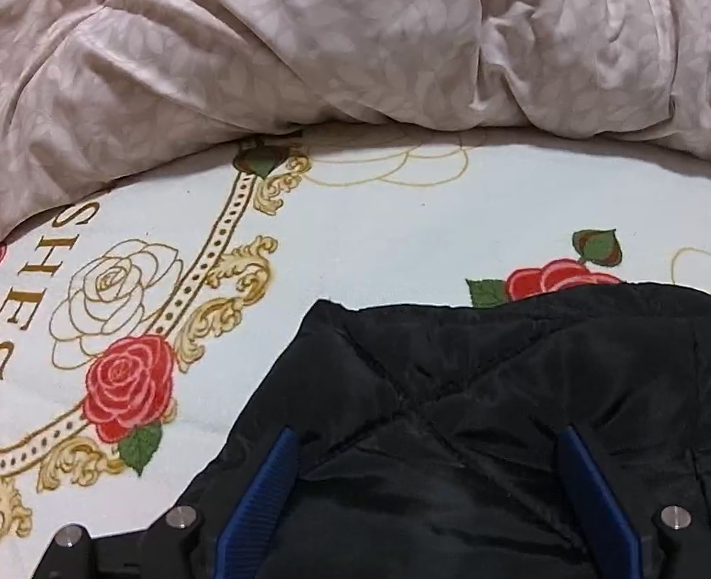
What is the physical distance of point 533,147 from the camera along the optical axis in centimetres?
31.8

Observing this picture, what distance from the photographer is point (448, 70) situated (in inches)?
11.19

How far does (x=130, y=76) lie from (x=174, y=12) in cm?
5.8

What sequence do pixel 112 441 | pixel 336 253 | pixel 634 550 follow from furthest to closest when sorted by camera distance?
1. pixel 336 253
2. pixel 112 441
3. pixel 634 550

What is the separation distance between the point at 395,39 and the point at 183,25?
159mm

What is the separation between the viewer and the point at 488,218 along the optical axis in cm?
25.8

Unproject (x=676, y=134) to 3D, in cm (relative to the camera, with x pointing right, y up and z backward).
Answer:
(27.8, 14.7, -28.5)

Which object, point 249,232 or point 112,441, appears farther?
point 249,232

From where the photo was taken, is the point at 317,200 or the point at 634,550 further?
the point at 317,200

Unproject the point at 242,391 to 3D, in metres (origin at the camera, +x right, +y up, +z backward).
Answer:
(-0.055, -0.047, -0.194)

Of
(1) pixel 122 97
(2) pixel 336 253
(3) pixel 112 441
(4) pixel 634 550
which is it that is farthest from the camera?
(1) pixel 122 97

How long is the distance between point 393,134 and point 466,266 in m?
0.162

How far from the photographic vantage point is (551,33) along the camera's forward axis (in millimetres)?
259

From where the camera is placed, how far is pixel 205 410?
0.189 meters

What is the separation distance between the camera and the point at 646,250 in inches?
9.02

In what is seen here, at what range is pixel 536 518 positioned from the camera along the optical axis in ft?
0.292

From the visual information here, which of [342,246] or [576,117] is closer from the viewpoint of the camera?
[342,246]

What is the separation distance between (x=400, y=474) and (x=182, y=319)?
0.165 meters

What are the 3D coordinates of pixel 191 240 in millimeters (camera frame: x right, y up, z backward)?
(-111, 33, -271)

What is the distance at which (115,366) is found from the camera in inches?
8.25

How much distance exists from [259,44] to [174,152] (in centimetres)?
11.9

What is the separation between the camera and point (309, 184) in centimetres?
29.7

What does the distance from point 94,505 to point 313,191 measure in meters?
0.234
